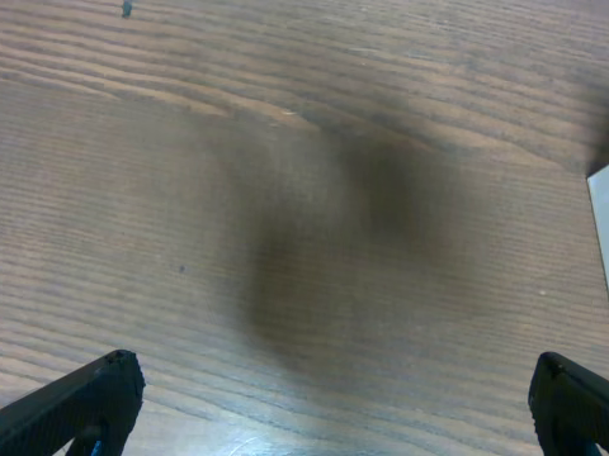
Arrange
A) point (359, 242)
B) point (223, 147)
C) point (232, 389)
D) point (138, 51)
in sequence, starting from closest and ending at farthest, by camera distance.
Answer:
point (232, 389)
point (359, 242)
point (223, 147)
point (138, 51)

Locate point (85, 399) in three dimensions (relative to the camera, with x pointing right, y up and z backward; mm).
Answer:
(-41, -33, -80)

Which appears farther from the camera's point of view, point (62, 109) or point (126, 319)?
point (62, 109)

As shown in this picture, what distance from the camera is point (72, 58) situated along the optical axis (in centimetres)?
29.2

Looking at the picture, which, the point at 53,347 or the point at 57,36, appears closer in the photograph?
the point at 53,347

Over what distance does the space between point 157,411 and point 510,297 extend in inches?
8.26

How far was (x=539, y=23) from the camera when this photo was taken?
29.2 cm

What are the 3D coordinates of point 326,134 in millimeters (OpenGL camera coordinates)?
(15, 61, -270)

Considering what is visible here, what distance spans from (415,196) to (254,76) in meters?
0.14

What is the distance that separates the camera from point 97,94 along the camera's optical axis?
0.28m

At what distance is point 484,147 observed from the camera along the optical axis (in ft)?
0.87

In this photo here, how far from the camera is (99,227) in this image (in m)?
0.26

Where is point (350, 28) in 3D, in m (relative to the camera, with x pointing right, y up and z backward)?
(0.034, 0.144, -0.294)

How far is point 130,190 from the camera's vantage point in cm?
26.3

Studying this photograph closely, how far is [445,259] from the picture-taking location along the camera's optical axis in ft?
0.80

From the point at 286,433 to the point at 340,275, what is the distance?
91mm

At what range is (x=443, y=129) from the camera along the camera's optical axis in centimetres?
26.9

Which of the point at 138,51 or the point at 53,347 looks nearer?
the point at 53,347

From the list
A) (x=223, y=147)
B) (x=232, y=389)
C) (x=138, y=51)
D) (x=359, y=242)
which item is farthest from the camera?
(x=138, y=51)

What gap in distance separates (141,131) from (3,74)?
0.11 m

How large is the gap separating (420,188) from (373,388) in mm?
124

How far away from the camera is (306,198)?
25.8 cm
